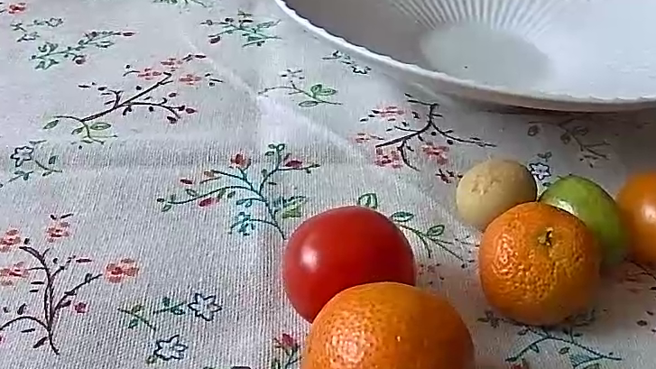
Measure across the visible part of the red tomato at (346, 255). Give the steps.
Physical size ≈ 3.5 cm
Edge pixels: (283, 279), (404, 235)
Size in the image = √((404 - 283)² + (279 - 235)²) = 129 px
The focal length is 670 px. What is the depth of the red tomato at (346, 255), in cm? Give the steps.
Depth = focal length × physical size / size in the image = 670 × 3.5 / 129 = 18.2 cm
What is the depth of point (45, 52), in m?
0.294
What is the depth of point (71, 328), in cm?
17.7
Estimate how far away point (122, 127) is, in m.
0.255
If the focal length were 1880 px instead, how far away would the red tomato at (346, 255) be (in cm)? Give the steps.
Depth = focal length × physical size / size in the image = 1880 × 3.5 / 129 = 51.0 cm
